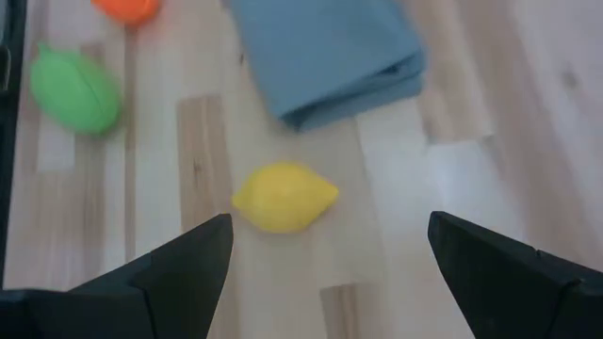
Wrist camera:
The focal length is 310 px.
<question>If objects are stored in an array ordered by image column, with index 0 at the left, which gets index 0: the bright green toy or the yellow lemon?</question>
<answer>the bright green toy</answer>
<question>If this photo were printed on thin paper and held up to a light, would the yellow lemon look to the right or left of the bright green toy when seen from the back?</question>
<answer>left</answer>
